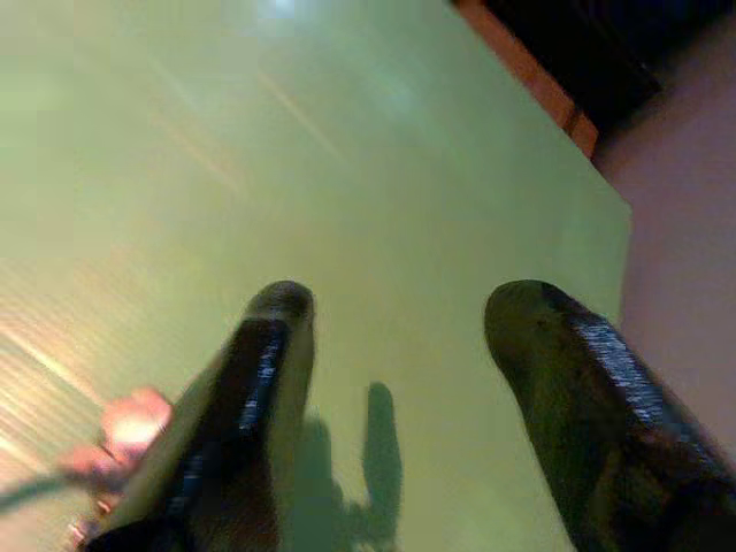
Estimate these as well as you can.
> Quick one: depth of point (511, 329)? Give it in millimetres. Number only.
91
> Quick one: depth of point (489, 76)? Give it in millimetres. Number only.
410
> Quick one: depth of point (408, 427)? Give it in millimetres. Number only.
227
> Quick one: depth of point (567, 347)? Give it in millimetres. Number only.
71
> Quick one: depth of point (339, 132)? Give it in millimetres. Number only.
278
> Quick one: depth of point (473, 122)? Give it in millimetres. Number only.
366
